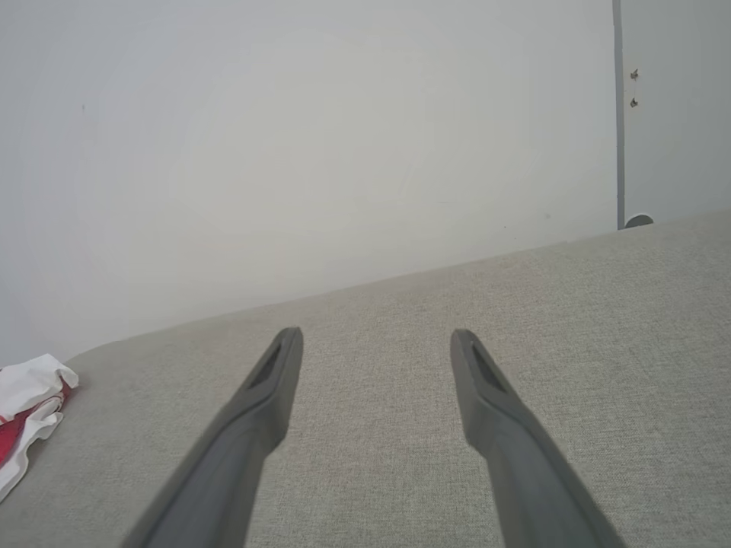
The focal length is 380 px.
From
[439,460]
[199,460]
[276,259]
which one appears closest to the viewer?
[199,460]

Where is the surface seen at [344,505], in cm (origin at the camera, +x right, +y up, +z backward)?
(-1.2, -13.6, -22.0)

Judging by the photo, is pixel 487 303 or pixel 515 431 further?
pixel 487 303

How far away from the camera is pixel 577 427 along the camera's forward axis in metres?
0.212

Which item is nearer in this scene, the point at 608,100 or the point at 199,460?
the point at 199,460

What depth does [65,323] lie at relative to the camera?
2.665 feet

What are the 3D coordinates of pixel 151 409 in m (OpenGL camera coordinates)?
(-0.209, -0.133, -0.370)

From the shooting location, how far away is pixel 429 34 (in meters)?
0.480

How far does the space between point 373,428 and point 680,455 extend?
0.171 metres

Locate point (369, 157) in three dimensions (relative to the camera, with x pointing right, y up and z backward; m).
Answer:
(0.007, 0.175, -0.572)

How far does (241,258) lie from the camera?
0.678m

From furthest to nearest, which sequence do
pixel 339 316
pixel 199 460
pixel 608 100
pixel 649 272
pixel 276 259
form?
pixel 276 259
pixel 608 100
pixel 339 316
pixel 649 272
pixel 199 460

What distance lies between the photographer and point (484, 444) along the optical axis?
3.19 inches

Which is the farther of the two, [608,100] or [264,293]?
[264,293]

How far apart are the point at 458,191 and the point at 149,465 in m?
0.505

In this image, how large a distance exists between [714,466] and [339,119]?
0.531m

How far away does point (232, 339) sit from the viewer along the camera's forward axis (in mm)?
446

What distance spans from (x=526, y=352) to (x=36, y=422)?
48.6cm

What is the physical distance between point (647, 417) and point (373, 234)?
18.59 inches

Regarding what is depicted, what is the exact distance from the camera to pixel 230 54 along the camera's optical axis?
1.698 ft

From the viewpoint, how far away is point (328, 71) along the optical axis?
0.516m

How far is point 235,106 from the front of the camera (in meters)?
0.553

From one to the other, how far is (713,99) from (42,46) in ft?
3.221
